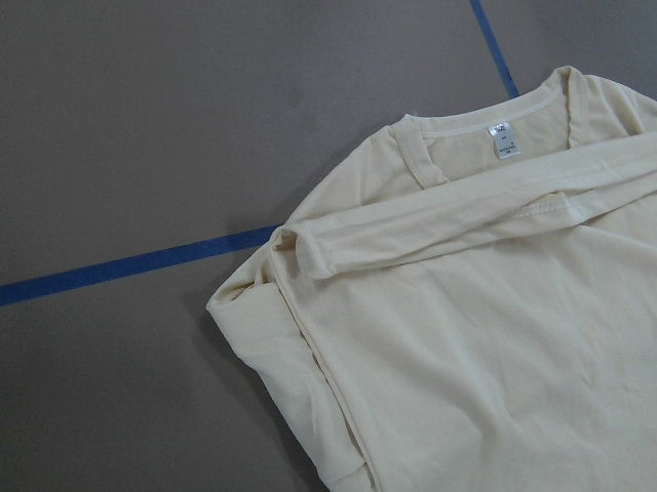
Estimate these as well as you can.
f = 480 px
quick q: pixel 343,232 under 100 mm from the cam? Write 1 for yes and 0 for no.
0
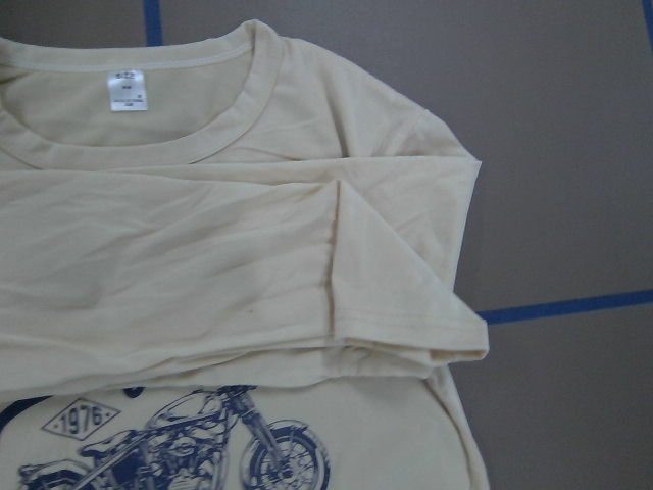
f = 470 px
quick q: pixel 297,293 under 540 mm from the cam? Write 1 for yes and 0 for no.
1
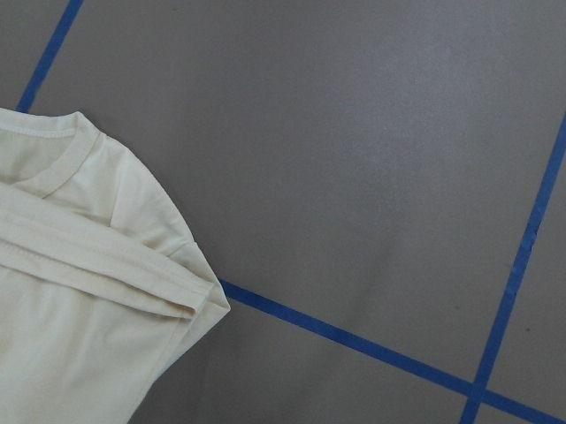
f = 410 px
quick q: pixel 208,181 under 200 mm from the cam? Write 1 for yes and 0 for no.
0
